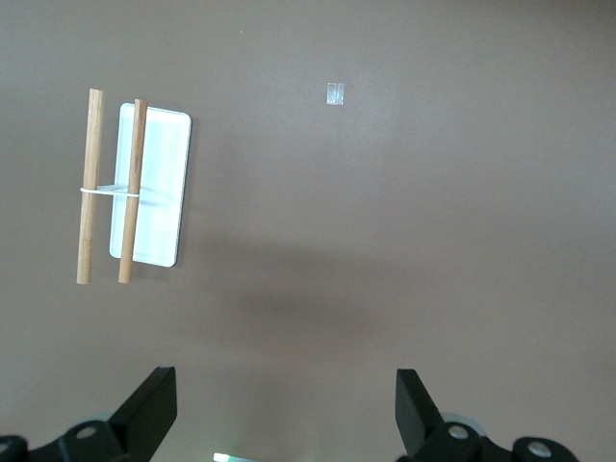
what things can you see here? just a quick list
a white panel with two wooden rods, a small shiny patch, black gripper fingers
What's the camera depth reading for the spot at (175, 45)? Round it.
0.54 m.
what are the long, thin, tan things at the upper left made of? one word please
wood
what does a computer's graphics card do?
it handles the work of drawing images and video for the screen.
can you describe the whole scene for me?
a plain grayish-brown surface fills most of the view, with a white rounded panel and two light wooden rods at the upper left. a small shiny patch sits near the top middle. two black gripper fingers poke in from the bottom, and a bit of something bright shows at the bottom edge between them.
Report the depth value at the flat white tray seen at (163, 193). Round it.
0.58 m.
